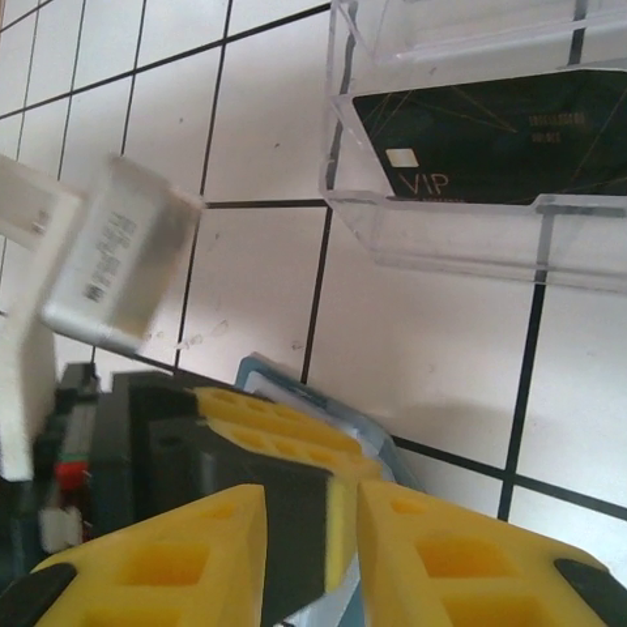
(1) Work out how far the dark card at (x=508, y=137) is from the camera's viewpoint.
Solution: 6.0 inches
(2) Give the two-axis move, ignoring depth, that centers the gripper on the dark card at (x=508, y=137).
Solution: right 2.3 inches, up 2.1 inches
